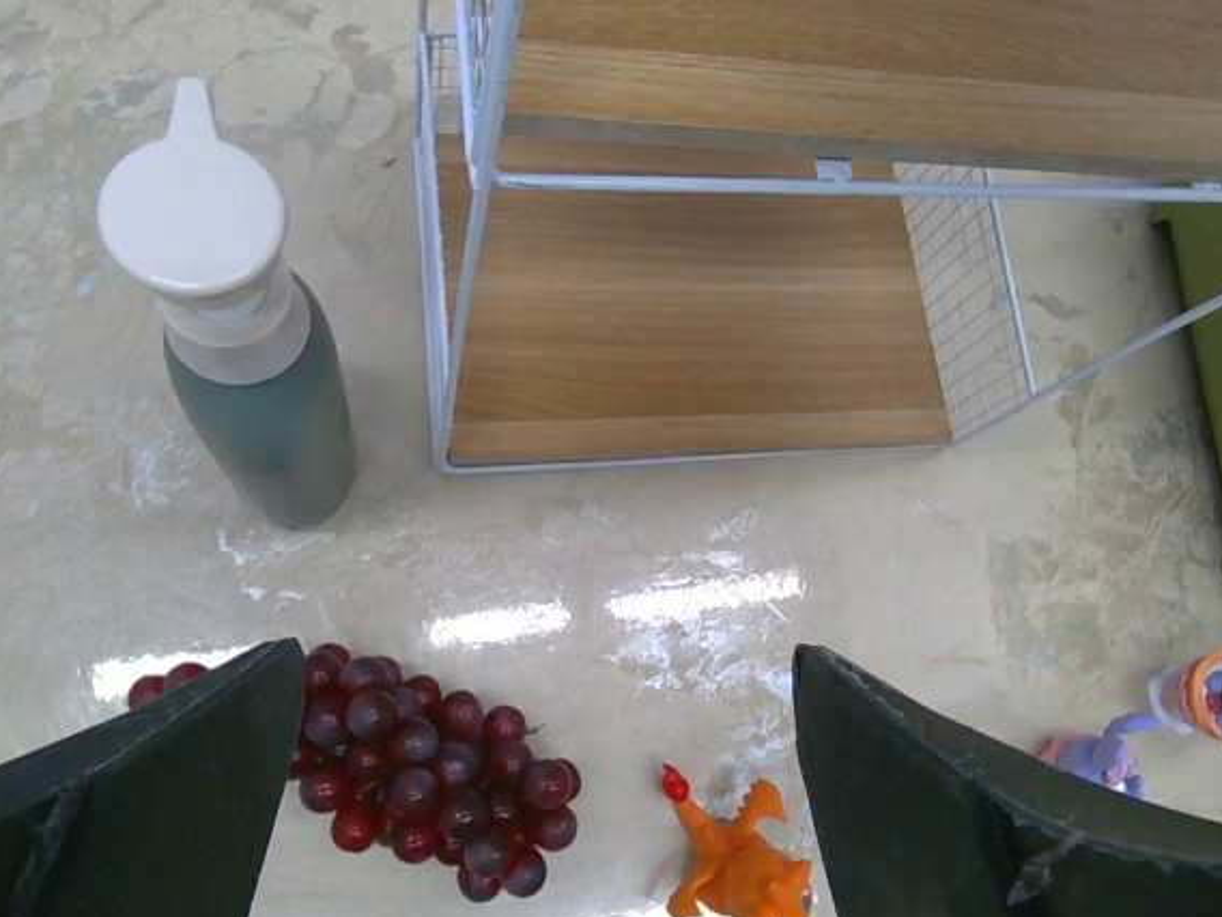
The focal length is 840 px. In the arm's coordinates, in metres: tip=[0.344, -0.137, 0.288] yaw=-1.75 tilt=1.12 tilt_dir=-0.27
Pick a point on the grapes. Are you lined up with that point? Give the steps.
Grapes: at (427, 776)
Where the gripper would land if it went straight down: (463, 716)
Offset right in the image ≈ -0.016 m
Offset up in the image ≈ -0.024 m
Image right, in the arm's axes = (cos(yaw), sin(yaw)) = (cos(-1.75), sin(-1.75)) = (-0.178, -0.984)
Image up, in the arm's axes = (-sin(yaw), cos(yaw)) = (0.984, -0.178)
Move = offset right × image right + offset up × image up = -0.016 × (-0.178, -0.984) + (-0.024) × (0.984, -0.178) = (-0.021, 0.020) m
Goal = tip + move = (0.344, -0.137) + (-0.021, 0.020) = (0.323, -0.117) m
Length of the move = √((-0.021)² + 0.020²) = 0.029 m
Lined up (within 0.02 m)? 0.029 ≥ 0.02, so no
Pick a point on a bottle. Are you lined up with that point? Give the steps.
Bottle: at (244, 323)
Where the gripper would land if it went straight down: (463, 716)
Offset right in the image ≈ -0.081 m
Offset up in the image ≈ 0.112 m
Image right, in the arm's axes = (cos(yaw), sin(yaw)) = (cos(-1.75), sin(-1.75)) = (-0.178, -0.984)
Image up, in the arm's axes = (-sin(yaw), cos(yaw)) = (0.984, -0.178)
Move = offset right × image right + offset up × image up = -0.081 × (-0.178, -0.984) + 0.112 × (0.984, -0.178) = (0.125, 0.060) m
Goal = tip + move = (0.344, -0.137) + (0.125, 0.060) = (0.469, -0.077) m
Length of the move = √(0.125² + 0.060²) = 0.139 m
Lined up (within 0.02 m)? 0.139 ≥ 0.02, so no
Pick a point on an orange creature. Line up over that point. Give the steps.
Orange creature: at (741, 859)
Where the gripper would land if it went straight down: (463, 716)
Offset right in the image ≈ 0.128 m
Offset up in the image ≈ -0.062 m
Image right, in the arm's axes = (cos(yaw), sin(yaw)) = (cos(-1.75), sin(-1.75)) = (-0.178, -0.984)
Image up, in the arm's axes = (-sin(yaw), cos(yaw)) = (0.984, -0.178)
Move = offset right × image right + offset up × image up = 0.128 × (-0.178, -0.984) + (-0.062) × (0.984, -0.178) = (-0.084, -0.115) m
Goal = tip + move = (0.344, -0.137) + (-0.084, -0.115) = (0.260, -0.252) m
Length of the move = √((-0.084)² + (-0.115)²) = 0.142 m
Already lined up (within 0.02 m)? 0.142 ≥ 0.02, so no
